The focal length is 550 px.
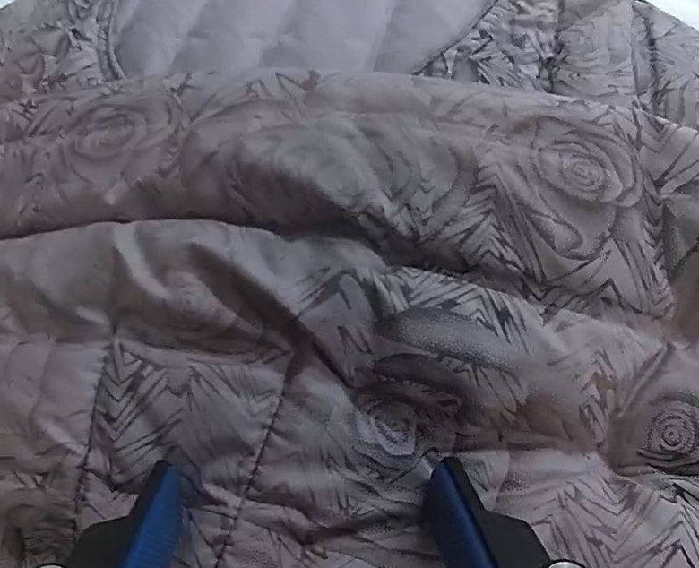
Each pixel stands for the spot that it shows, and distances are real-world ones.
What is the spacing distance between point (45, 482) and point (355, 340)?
0.271 feet

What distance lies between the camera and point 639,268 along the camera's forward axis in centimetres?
12.9

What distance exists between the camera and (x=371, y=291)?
4.87 inches

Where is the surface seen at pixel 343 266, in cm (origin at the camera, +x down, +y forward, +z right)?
(-0.4, 12.5, -0.1)

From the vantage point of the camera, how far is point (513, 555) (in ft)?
0.267

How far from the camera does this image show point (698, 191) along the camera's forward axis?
0.422 feet

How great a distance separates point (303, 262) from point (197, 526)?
63mm

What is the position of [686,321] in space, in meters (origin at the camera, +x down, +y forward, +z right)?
(0.008, 0.124, 0.088)

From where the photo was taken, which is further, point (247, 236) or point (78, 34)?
point (78, 34)

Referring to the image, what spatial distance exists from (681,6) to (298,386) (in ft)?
0.743

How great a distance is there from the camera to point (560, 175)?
0.433 feet

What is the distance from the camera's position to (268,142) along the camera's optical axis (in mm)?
134

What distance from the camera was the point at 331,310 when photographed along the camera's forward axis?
122 mm

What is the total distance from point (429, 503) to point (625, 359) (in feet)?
0.195

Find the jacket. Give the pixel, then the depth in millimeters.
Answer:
[306,275], 124 millimeters

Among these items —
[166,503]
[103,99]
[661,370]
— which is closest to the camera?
[166,503]

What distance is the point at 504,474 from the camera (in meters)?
0.116

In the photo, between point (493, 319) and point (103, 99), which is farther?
point (103, 99)
